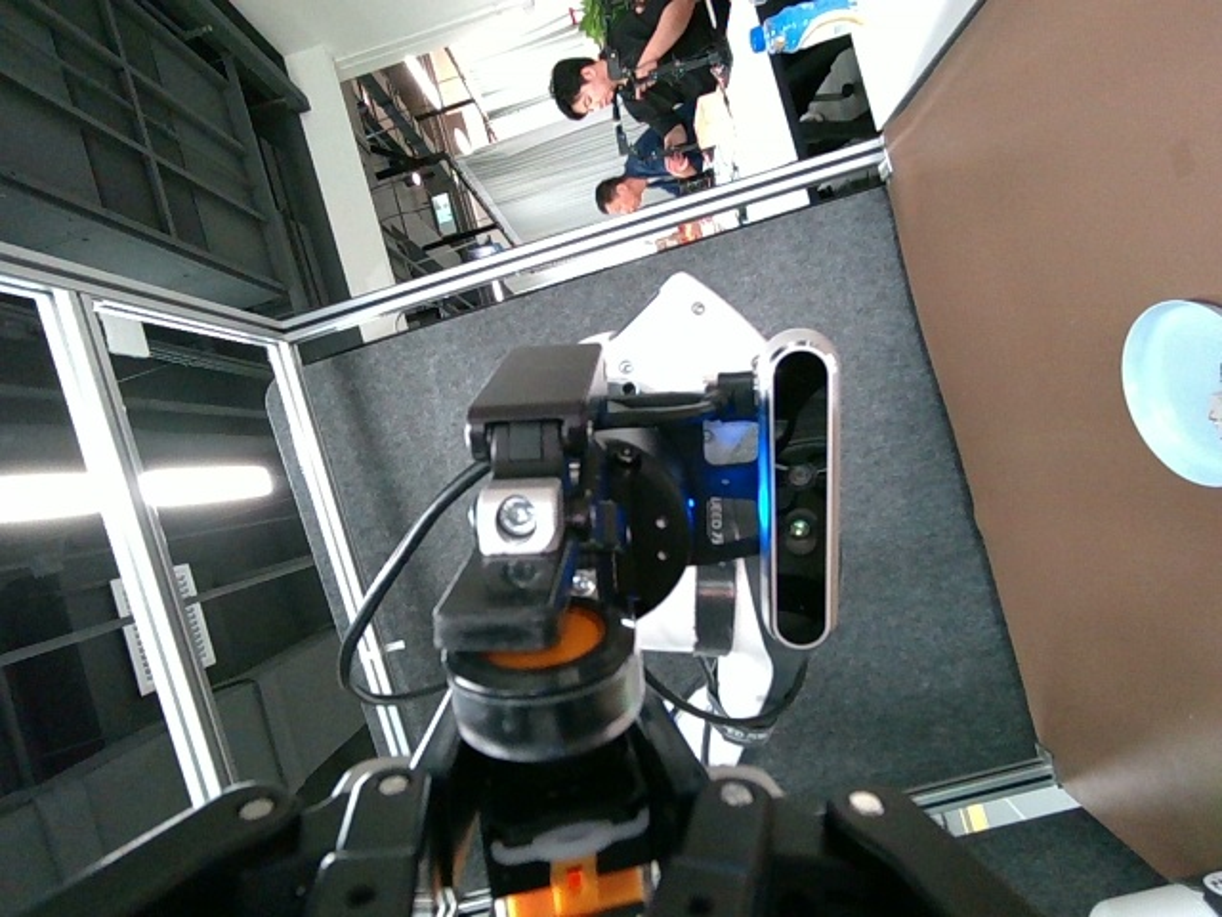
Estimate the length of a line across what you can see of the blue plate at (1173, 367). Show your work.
True size ≈ 17.5 cm
Edge pixels: (1171, 300), (1171, 470)
Size in the image = 470 − 300 = 170 px
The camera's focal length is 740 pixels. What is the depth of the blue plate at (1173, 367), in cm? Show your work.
Depth = focal length × true size ÷ size in the image = 740 × 17.5 ÷ 170 = 76.2 cm
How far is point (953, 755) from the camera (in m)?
1.388
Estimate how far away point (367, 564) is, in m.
1.532
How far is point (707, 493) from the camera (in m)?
0.263
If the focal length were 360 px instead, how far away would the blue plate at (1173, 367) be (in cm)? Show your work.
Depth = focal length × true size ÷ size in the image = 360 × 17.5 ÷ 170 = 37.1 cm
